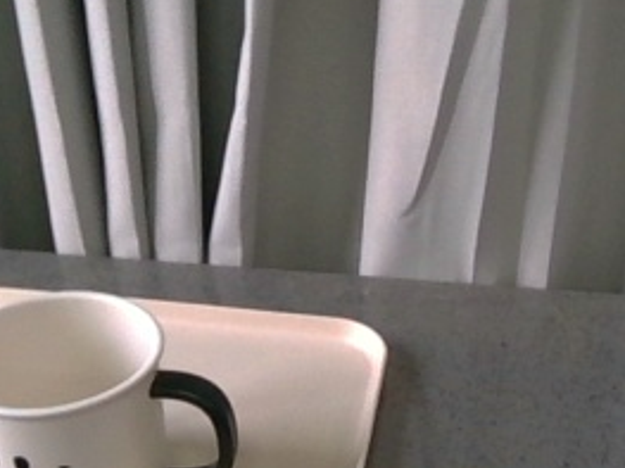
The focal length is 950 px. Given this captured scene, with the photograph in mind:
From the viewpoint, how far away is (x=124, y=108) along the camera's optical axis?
0.615m

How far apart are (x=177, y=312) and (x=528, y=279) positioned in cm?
23.4

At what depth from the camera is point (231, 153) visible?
61.7 cm

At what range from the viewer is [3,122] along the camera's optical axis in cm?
67.4

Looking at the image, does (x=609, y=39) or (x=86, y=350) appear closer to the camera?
(x=86, y=350)

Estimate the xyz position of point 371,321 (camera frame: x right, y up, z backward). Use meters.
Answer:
(0.038, -0.057, -0.600)

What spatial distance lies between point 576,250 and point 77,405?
372 mm

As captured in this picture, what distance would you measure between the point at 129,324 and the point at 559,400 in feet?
0.799

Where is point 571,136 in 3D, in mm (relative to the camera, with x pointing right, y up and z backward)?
(156, 57, -574)

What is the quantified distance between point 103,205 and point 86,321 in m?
0.232

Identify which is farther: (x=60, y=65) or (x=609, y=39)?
(x=60, y=65)

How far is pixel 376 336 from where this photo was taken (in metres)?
0.556

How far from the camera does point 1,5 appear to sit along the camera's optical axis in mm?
629

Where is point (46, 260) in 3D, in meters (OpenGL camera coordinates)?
(-0.191, -0.020, -0.683)

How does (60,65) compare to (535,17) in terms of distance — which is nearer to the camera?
(535,17)

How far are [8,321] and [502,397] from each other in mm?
267

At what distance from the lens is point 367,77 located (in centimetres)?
60.3

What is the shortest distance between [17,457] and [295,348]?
0.216 meters

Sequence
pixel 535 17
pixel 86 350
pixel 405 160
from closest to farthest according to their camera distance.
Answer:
pixel 86 350, pixel 535 17, pixel 405 160

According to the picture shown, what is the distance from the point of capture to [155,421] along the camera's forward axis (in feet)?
1.359

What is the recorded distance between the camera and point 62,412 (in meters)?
0.370

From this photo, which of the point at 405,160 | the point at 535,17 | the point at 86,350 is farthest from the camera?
the point at 405,160

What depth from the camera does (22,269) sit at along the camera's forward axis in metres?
0.671
